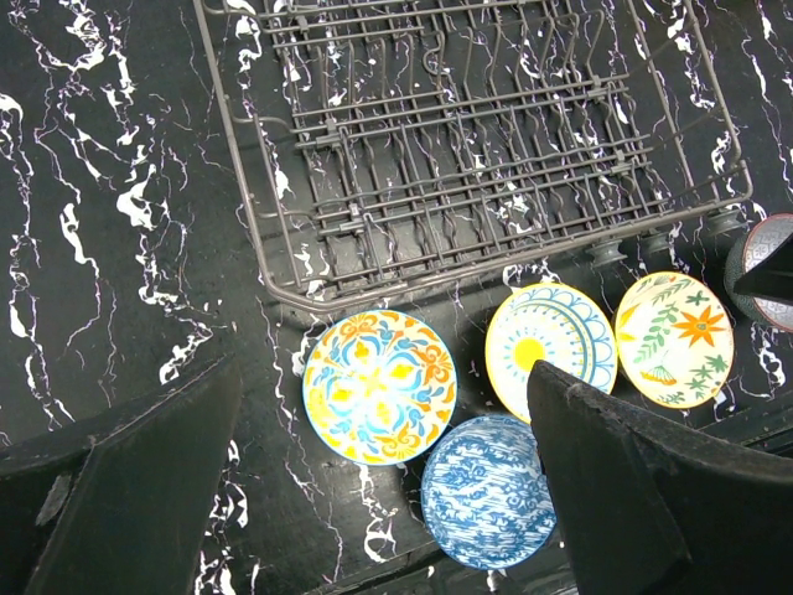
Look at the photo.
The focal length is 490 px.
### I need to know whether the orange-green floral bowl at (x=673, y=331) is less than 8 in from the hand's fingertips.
no

